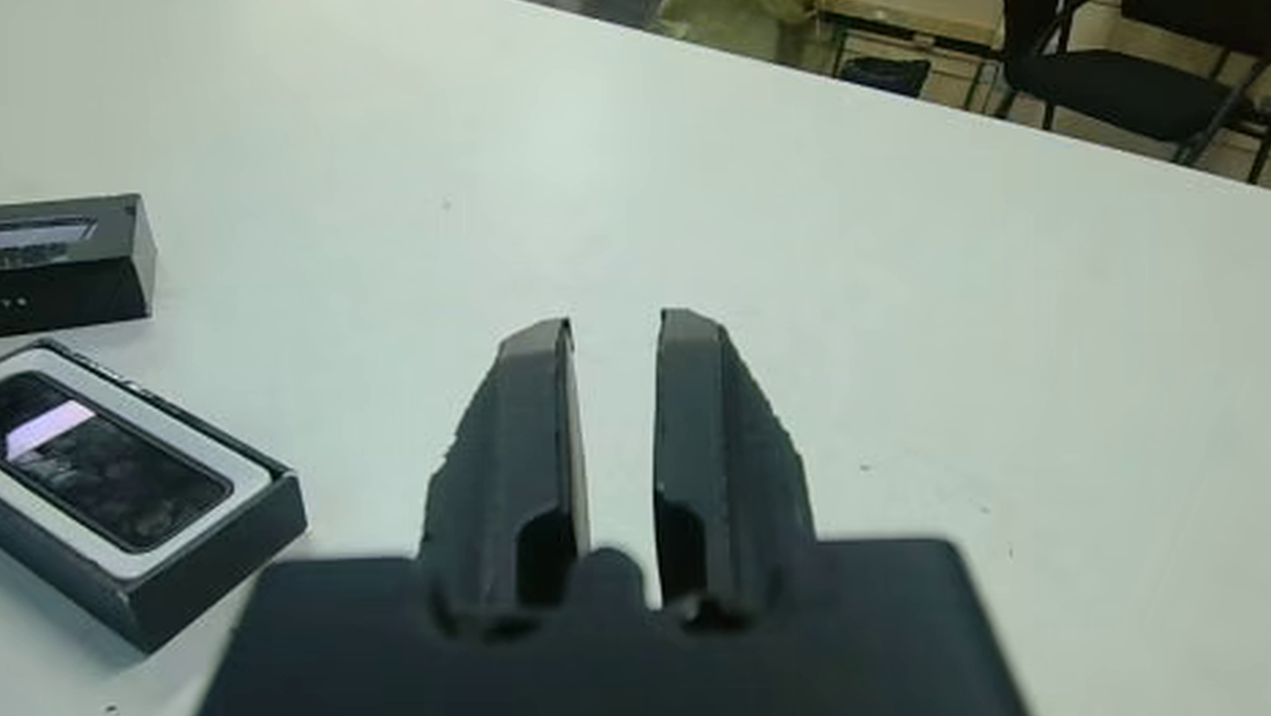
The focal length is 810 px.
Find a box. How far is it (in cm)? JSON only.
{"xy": [148, 597], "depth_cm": 18.3}
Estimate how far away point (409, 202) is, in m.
0.394
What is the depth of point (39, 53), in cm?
52.9
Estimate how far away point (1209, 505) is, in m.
0.267
